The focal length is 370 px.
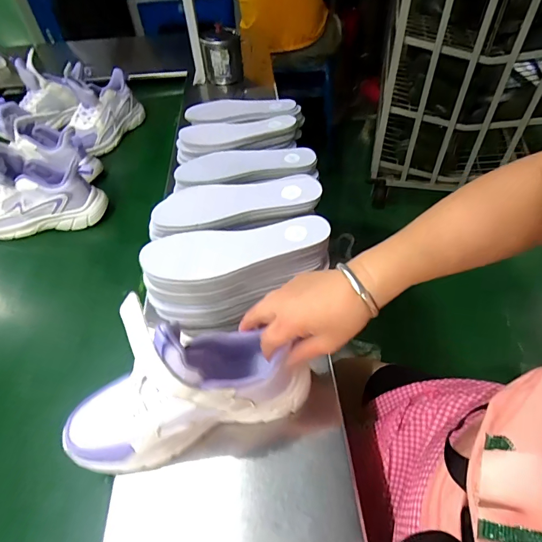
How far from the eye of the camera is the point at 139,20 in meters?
1.78

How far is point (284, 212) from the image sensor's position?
47.4 cm

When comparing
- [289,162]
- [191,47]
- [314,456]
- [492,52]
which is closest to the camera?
[314,456]

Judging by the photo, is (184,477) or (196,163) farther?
(196,163)

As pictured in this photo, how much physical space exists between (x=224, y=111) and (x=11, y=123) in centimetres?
38.2

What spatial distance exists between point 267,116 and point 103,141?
370mm

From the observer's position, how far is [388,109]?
145.0 cm

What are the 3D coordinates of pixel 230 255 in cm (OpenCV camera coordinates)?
(-5.9, -2.3, 53.3)

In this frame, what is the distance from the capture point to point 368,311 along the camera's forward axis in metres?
0.30

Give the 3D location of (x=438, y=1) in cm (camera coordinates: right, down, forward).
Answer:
(65.9, -106.4, 144.5)

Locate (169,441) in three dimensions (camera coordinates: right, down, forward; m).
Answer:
(-0.097, 0.162, 0.349)

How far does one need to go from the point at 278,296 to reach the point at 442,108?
1.38 meters

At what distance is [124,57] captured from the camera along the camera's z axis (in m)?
1.42

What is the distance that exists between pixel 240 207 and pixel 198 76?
0.66 meters

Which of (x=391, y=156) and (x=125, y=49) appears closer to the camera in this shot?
(x=125, y=49)

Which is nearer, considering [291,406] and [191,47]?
[291,406]

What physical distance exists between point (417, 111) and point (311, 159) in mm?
1006

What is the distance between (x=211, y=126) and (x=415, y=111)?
3.405ft

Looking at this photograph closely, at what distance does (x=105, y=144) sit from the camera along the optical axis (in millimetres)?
801

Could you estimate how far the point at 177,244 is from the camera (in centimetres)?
51.3

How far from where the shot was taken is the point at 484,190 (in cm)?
30.3

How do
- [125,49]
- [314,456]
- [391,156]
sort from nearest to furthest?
[314,456], [125,49], [391,156]

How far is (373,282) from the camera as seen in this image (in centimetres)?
30.5
